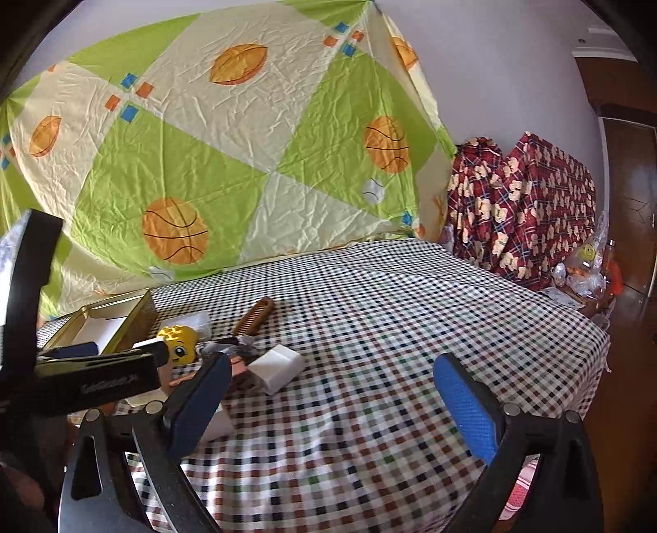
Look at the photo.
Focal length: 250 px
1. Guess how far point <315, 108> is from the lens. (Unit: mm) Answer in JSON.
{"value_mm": 490}
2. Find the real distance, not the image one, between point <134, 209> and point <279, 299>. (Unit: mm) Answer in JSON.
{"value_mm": 394}
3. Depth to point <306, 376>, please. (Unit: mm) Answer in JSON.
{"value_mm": 237}
